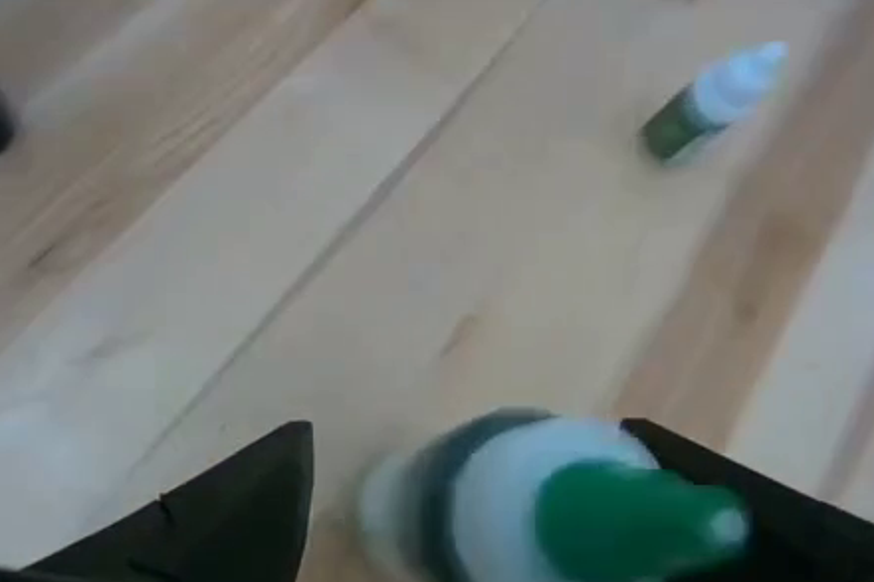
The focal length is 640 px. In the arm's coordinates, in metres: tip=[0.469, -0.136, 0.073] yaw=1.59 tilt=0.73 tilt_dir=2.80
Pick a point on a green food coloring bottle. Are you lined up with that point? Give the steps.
Green food coloring bottle: at (559, 523)
Where the gripper would land, going straight down: (471, 452)
Gap right in the image ~ -0.001 m
Gap up in the image ~ -0.014 m
Image right, in the arm's axes = (cos(yaw), sin(yaw)) = (cos(1.59), sin(1.59)) = (-0.019, 1.000)
Image up, in the arm's axes = (-sin(yaw), cos(yaw)) = (-1.000, -0.019)
Move = gap right * image right + gap up * image up = -0.001 * (-0.019, 1.000) + (-0.014) * (-1.000, -0.019) = (0.014, -0.001) m
Target = tip + move = (0.469, -0.136) + (0.014, -0.001) = (0.483, -0.137) m
Distance to move = sqrt(0.014**2 + (-0.001)**2) = 0.014 m
Lined up (within 0.02 m)? 0.014 < 0.02, so yes
